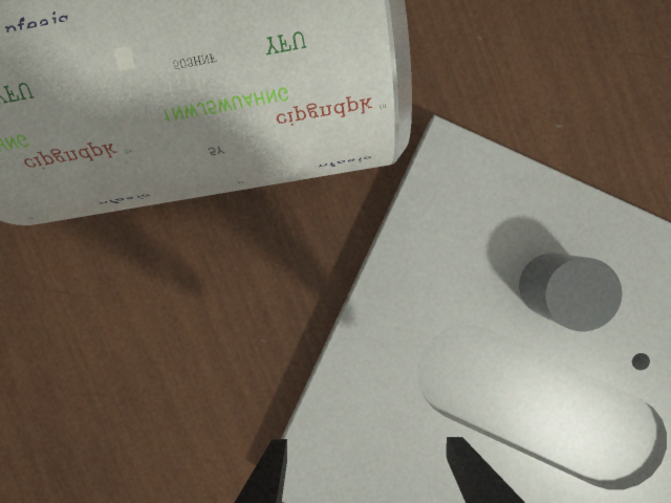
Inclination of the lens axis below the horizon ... 86 degrees
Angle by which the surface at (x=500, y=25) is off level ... 0 degrees
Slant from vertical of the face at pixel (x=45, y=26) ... 82 degrees
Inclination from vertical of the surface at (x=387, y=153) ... 17 degrees
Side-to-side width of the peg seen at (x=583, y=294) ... 1 inch
